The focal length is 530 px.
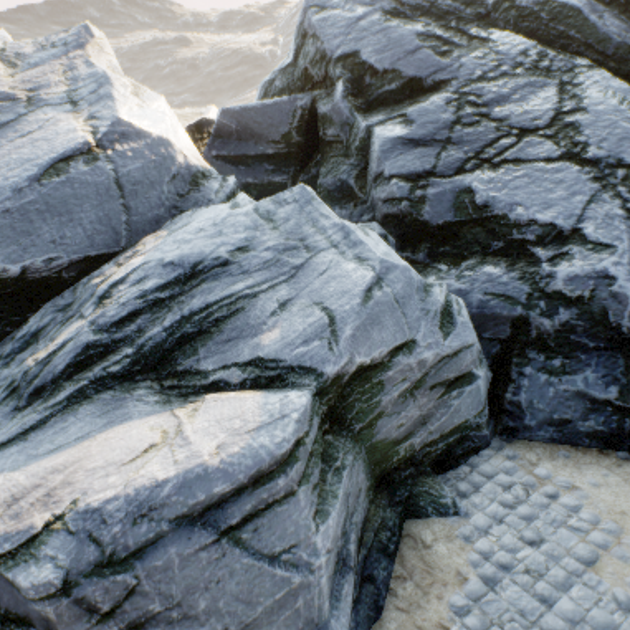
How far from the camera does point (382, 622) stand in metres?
5.54

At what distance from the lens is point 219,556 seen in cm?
451

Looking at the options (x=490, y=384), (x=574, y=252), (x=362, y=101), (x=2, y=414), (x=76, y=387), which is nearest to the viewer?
(x=76, y=387)

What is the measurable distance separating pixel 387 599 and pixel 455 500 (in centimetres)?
155

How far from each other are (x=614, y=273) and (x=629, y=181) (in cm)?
171

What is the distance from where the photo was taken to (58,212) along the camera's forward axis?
833 cm

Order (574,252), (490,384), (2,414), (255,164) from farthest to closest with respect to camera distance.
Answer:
(255,164) > (490,384) > (574,252) > (2,414)

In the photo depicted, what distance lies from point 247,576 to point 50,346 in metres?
4.16

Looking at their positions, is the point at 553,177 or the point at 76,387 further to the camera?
the point at 553,177

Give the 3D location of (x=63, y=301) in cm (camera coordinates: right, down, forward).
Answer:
(-386, -23, 806)

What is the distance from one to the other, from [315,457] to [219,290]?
8.96 ft

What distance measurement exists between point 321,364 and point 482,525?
295 centimetres

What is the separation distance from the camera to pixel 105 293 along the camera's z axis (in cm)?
738

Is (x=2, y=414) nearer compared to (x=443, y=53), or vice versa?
(x=2, y=414)

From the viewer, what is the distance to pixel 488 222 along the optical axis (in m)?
8.21

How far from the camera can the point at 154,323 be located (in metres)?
6.76

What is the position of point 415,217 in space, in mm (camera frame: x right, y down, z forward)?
(1665, -1645, 8719)

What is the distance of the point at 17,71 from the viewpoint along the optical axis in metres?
12.2

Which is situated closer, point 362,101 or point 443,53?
point 443,53

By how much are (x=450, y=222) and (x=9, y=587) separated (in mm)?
7170

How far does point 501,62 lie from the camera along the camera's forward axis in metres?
9.94

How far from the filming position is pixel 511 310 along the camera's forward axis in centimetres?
753

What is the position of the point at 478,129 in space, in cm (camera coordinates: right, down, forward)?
(285, -326, 910)
